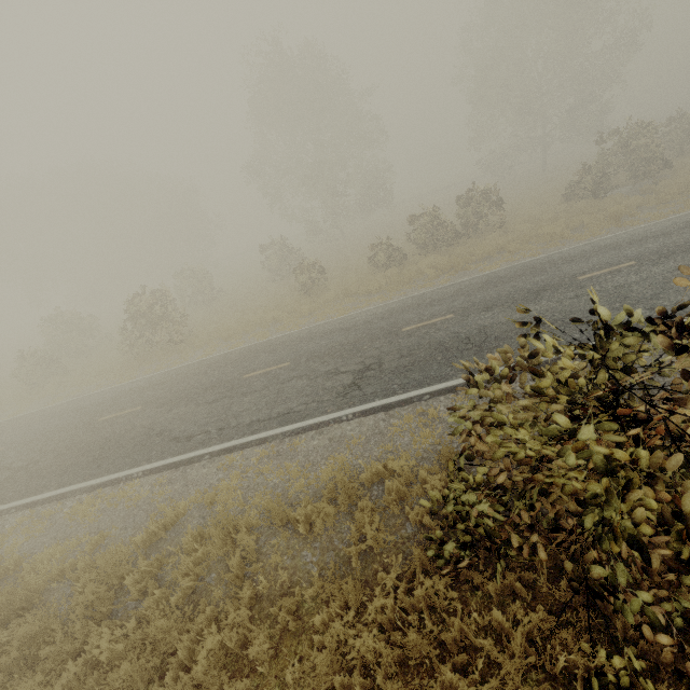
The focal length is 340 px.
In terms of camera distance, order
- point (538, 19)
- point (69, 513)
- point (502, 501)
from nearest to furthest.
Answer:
1. point (502, 501)
2. point (69, 513)
3. point (538, 19)

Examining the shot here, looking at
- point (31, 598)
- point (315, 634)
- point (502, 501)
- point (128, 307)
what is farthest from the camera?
point (128, 307)

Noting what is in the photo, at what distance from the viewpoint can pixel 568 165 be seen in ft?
112

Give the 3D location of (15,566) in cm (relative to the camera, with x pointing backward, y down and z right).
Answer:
(-743, 477, -710)

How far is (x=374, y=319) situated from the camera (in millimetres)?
13500

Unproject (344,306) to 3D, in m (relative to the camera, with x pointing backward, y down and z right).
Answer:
(-17.02, -1.89, -0.03)

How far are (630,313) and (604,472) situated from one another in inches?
67.3

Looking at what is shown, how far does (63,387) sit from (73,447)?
411 inches

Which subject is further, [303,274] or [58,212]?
[58,212]

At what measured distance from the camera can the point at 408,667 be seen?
4.18m

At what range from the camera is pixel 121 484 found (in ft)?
29.8

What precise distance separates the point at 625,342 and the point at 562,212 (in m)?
19.3

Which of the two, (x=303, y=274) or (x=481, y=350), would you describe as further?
(x=303, y=274)

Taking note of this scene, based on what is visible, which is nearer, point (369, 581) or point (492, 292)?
point (369, 581)

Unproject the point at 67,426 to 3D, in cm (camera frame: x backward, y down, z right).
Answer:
(-1329, 314, -1069)

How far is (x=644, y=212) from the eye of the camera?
15.8m

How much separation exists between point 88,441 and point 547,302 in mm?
15352

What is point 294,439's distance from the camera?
8398 mm

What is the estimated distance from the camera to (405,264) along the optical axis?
2055 cm

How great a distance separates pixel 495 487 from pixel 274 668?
384 cm
